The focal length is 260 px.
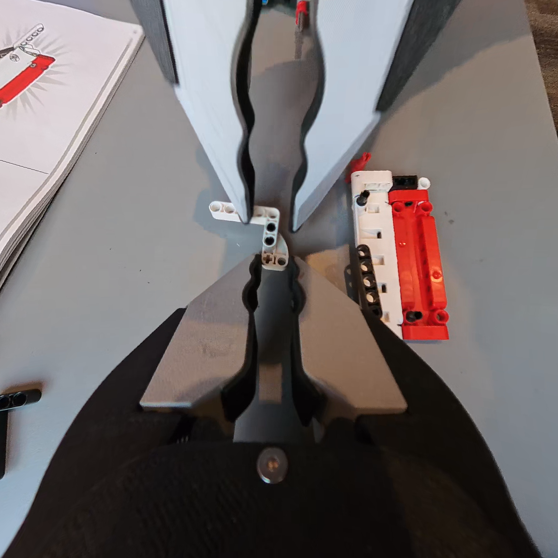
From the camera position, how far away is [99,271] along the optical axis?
14.9cm

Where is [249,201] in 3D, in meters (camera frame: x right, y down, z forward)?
(-0.014, -0.037, 0.123)

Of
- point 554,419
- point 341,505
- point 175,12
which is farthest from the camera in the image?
point 554,419

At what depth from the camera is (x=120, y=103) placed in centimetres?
18.0

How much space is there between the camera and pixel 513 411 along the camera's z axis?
0.14 metres

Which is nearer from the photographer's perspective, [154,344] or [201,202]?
[154,344]

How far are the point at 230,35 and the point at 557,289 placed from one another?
21.0 cm

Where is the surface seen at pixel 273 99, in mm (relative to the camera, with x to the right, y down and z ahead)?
(-5, -126, 184)

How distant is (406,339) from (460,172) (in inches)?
4.62

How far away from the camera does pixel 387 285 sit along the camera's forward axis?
146 mm

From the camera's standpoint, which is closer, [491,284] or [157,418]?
[157,418]

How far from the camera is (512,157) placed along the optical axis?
0.18m

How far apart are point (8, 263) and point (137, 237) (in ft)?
0.23

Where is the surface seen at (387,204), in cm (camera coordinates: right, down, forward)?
(6.4, -4.4, 15.7)

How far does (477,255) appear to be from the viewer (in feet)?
0.53

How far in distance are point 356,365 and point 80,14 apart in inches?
12.00

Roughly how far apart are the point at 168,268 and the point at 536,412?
0.705ft

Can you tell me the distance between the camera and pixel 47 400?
5.14 inches

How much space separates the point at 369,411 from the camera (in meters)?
0.06

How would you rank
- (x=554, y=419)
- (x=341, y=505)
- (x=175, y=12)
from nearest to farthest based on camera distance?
1. (x=341, y=505)
2. (x=175, y=12)
3. (x=554, y=419)

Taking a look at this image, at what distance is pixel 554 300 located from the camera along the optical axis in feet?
0.51

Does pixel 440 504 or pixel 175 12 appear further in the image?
pixel 175 12

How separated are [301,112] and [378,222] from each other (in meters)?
0.10
